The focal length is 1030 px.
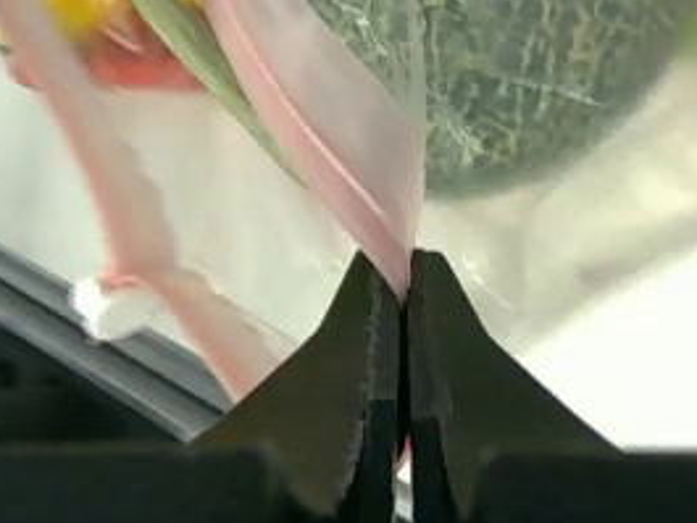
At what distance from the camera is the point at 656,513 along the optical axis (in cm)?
3.4

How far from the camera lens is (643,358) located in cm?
40.9

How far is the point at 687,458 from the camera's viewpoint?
3.5 cm

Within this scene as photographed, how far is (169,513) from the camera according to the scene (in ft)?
0.114

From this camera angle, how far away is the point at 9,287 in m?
0.698

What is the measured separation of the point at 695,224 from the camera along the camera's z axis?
14.91 inches

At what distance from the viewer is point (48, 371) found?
65.7 cm

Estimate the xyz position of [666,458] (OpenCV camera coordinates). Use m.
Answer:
(0.011, 0.007, 0.035)

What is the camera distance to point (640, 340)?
0.408 metres

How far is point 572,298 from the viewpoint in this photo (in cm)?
42.2
